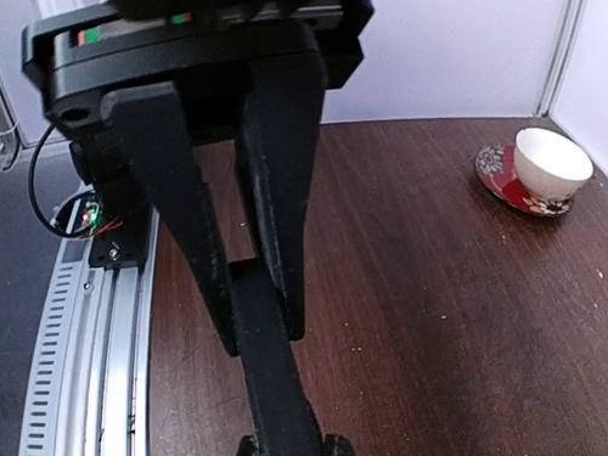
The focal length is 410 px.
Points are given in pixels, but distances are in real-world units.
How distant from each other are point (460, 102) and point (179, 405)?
678 mm

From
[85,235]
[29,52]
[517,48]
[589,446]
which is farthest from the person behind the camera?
[517,48]

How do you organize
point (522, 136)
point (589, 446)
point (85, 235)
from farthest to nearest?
point (522, 136) > point (85, 235) > point (589, 446)

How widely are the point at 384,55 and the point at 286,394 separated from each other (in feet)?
2.09

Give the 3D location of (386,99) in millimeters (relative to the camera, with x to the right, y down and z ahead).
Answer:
(141, -222, 678)

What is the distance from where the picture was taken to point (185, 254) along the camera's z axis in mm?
101

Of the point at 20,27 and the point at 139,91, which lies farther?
the point at 20,27

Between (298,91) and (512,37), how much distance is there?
2.363ft

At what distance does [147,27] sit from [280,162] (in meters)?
0.05

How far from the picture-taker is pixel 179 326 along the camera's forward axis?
0.38 m

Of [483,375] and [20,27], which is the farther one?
[20,27]

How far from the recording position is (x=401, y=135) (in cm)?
61.5

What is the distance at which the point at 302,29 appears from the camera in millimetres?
99

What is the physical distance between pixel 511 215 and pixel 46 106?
1.723 feet

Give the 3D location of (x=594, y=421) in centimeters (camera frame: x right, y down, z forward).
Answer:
(27.9, 18.2, 29.7)

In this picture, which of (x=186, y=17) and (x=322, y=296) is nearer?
(x=186, y=17)

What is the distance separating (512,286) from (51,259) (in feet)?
1.75

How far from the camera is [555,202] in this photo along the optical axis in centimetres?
49.5

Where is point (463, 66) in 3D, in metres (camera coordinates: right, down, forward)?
(0.283, -0.287, 0.656)

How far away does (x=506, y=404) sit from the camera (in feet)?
1.05

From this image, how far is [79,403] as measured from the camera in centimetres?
31.3

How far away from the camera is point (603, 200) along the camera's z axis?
1.716 feet

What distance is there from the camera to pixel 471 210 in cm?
49.8
